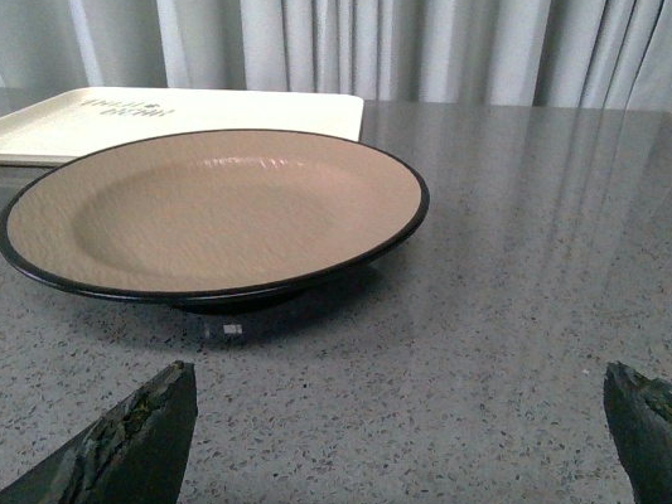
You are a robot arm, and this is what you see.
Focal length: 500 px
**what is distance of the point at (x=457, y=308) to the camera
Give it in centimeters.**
26.8cm

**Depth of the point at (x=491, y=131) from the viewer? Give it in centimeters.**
58.1cm

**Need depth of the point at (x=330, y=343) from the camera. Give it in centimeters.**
24.1cm

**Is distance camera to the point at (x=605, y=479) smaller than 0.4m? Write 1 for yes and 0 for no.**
1

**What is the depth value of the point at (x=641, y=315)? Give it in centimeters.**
26.2cm

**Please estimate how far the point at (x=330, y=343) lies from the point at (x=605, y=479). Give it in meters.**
0.125m

